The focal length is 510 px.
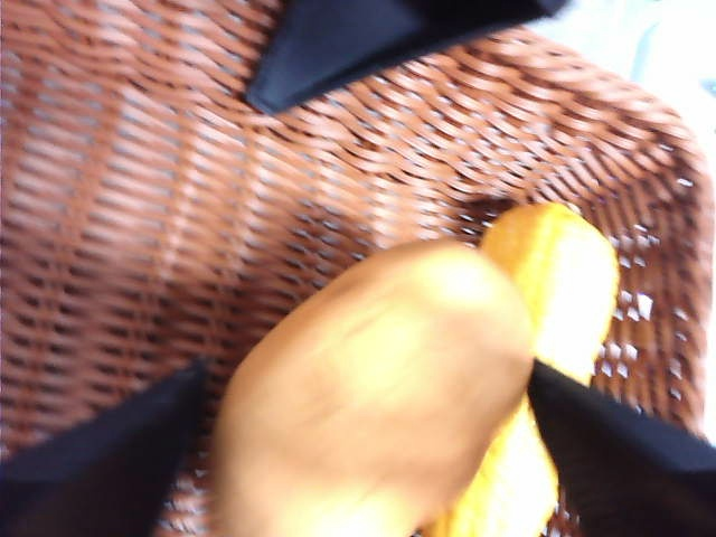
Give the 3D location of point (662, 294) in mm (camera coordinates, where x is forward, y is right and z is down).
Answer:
(200, 116, 10)

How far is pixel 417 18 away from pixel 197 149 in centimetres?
8.9

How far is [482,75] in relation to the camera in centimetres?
17.6

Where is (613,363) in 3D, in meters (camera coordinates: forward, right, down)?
(0.213, 0.103, 0.039)

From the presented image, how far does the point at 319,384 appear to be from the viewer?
0.321 feet

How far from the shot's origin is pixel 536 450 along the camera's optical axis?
158mm

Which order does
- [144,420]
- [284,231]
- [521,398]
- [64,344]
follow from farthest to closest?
[284,231] → [64,344] → [521,398] → [144,420]

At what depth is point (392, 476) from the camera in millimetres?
99

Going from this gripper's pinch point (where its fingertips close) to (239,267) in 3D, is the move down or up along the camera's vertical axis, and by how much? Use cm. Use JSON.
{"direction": "up", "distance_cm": 2.7}

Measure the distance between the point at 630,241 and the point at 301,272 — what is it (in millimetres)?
136

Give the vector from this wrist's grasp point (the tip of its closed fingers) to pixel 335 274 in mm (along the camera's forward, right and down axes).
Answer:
(54, -12, -25)

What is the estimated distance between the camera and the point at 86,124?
0.579 feet

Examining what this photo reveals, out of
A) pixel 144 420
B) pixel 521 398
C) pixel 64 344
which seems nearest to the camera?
pixel 144 420

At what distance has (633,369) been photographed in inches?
8.12

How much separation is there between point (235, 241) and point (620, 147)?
5.88 inches

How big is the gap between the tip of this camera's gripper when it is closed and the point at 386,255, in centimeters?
3.6

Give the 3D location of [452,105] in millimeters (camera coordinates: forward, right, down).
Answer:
(187, 32, -60)

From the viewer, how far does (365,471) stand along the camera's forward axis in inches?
3.83

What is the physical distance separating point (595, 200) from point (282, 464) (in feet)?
0.591

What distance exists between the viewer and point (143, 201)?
0.176m

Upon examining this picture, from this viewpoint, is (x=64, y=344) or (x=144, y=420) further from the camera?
(x=64, y=344)

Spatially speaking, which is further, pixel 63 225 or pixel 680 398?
pixel 680 398

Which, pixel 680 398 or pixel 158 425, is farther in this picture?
pixel 680 398

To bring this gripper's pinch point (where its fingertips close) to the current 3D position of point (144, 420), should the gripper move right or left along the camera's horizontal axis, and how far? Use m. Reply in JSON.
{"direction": "left", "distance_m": 0.042}

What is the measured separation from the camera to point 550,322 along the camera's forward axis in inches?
6.66

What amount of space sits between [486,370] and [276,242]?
0.102 metres

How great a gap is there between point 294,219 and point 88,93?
0.083 m
